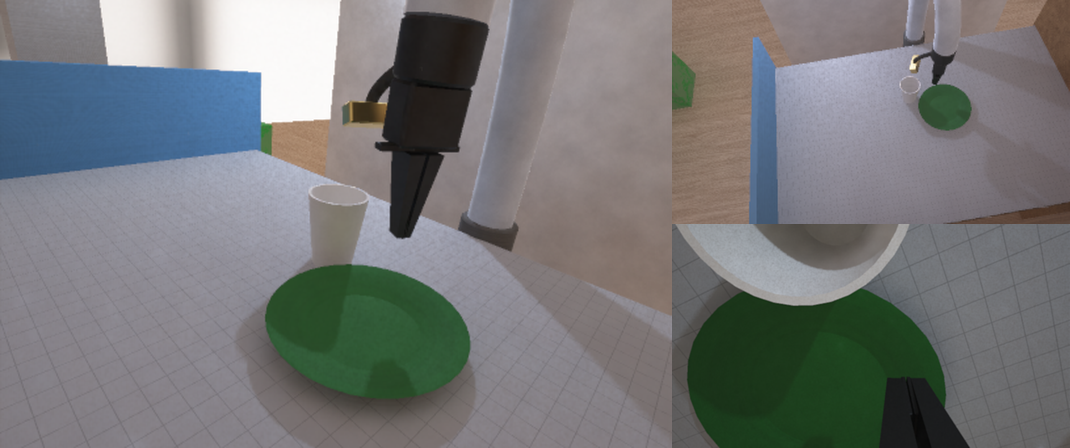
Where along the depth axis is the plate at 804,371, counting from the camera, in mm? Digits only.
194

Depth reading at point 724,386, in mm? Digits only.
192

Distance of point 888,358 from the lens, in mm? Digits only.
184

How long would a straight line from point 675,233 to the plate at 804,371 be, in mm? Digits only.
123

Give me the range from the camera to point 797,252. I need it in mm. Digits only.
123

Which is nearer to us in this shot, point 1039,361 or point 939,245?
point 939,245

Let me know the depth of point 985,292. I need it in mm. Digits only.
172

